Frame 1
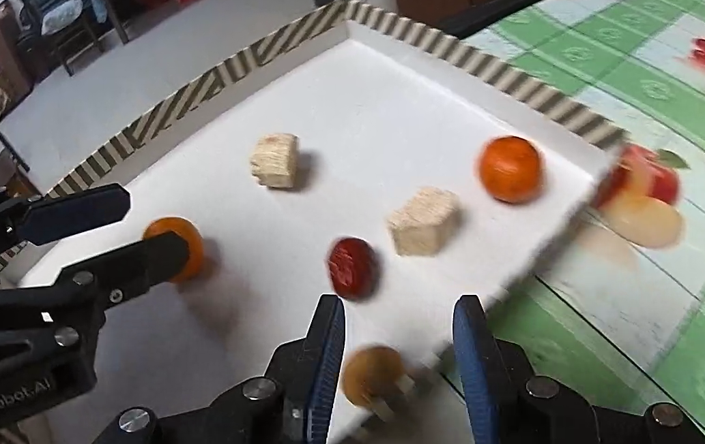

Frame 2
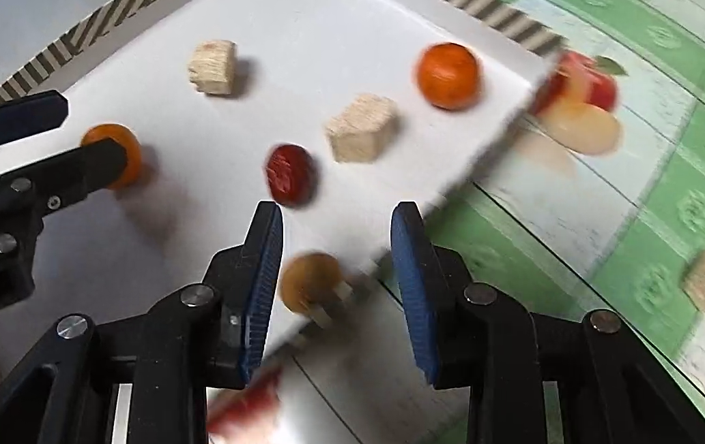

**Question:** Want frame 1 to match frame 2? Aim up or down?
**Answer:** down

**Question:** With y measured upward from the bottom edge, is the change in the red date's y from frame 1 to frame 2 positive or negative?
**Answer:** positive

